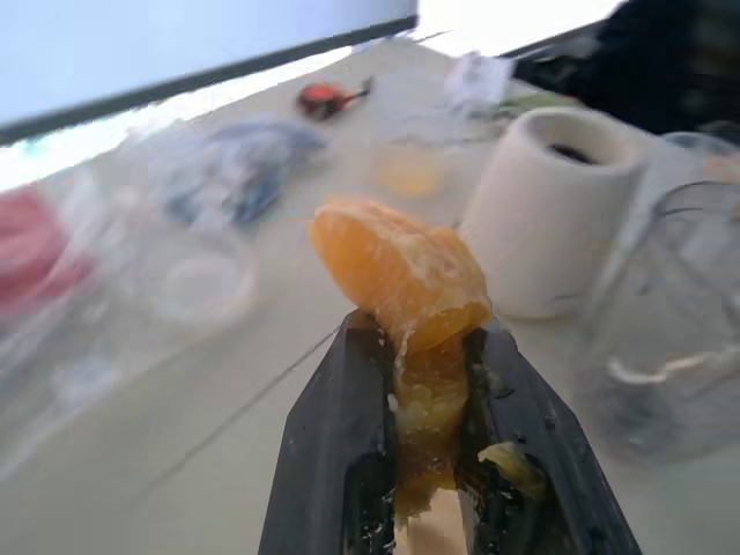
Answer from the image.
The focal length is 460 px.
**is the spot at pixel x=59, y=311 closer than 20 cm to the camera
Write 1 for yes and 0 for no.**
0

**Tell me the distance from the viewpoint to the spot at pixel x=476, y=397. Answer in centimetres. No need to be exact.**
7 cm

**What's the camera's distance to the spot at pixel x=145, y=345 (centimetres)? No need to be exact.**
37 cm

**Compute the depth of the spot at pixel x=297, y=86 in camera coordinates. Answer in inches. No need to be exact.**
27 in

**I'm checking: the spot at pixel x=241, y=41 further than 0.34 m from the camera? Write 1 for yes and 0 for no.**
1

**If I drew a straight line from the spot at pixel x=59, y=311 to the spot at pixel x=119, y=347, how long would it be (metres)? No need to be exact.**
0.05 m

